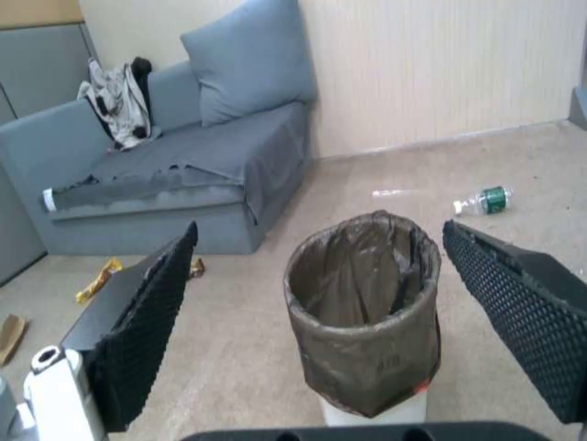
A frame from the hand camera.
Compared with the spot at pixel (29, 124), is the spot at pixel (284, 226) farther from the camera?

No

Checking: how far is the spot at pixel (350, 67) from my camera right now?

Approx. 160 centimeters

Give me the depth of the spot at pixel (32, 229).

Approx. 176 centimeters

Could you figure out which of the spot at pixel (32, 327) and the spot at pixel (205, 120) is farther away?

The spot at pixel (205, 120)

